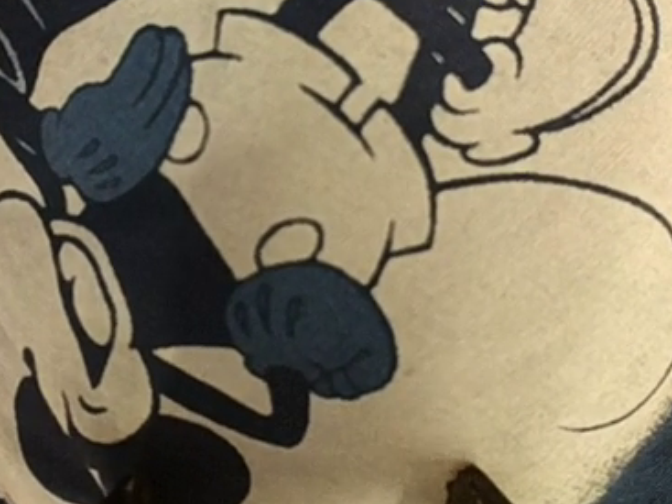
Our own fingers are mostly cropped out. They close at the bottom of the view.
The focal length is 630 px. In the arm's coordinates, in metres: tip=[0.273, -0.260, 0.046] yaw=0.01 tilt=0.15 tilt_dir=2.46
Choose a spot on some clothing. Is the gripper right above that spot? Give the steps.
Clothing: at (390, 98)
Spot straight below the gripper: (305, 486)
Offset right in the picture: about 0.011 m
Offset up in the picture: about 0.064 m
Picture right, in the arm's axes = (cos(yaw), sin(yaw)) = (cos(0.01), sin(0.01)) = (1.000, 0.010)
Picture up, in the arm's axes = (-sin(yaw), cos(yaw)) = (-0.010, 1.000)
Move = offset right * picture right + offset up * picture up = 0.011 * (1.000, 0.010) + 0.064 * (-0.010, 1.000) = (0.010, 0.064) m
Target = tip + move = (0.273, -0.260) + (0.010, 0.064) = (0.283, -0.196) m
Distance to move = sqrt(0.010^2 + 0.064^2) = 0.065 m
Lined up (within 0.02 m)? 0.065 >= 0.02, so no
